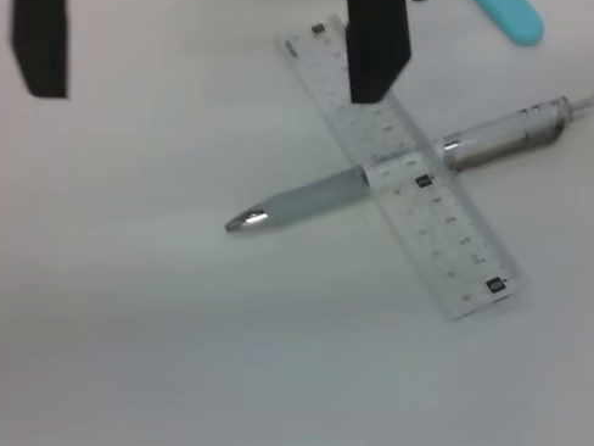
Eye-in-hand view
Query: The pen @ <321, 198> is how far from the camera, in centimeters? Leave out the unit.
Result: 27.6
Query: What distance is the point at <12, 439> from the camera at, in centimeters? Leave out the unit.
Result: 25.3
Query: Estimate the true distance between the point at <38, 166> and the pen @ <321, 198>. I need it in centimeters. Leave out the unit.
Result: 12.1
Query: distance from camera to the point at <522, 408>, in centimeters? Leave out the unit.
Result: 23.4
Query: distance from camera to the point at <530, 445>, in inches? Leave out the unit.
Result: 9.0
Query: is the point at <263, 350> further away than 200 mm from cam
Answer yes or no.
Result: yes
